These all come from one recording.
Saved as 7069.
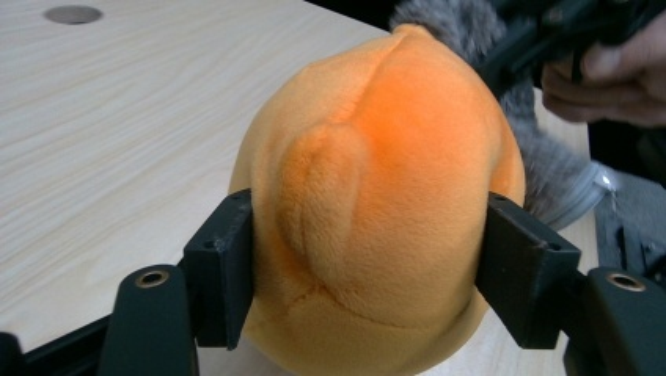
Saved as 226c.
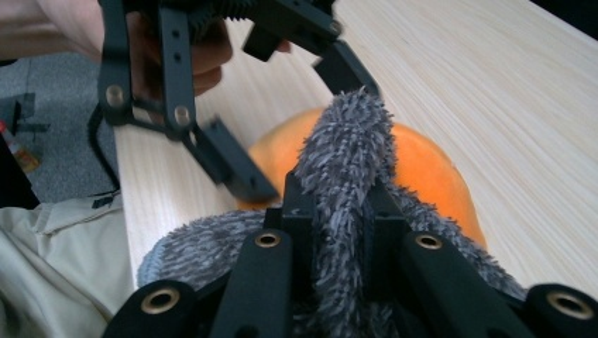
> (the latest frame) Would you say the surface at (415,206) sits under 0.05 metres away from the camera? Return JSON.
{"answer": false}
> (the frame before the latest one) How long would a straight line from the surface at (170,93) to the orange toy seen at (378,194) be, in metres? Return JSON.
{"answer_m": 0.266}
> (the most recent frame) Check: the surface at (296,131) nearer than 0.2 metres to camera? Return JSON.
{"answer": true}
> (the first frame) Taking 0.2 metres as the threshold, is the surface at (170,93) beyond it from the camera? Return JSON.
{"answer": true}
